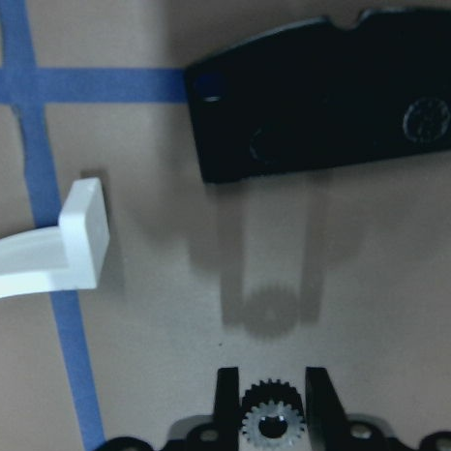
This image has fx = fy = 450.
**From this vantage point, how far off is the small toothed gear at 274,423 (cm)?**
15cm

**distance from fingertips to the white curved strip at 61,256 (cm)?**
9cm

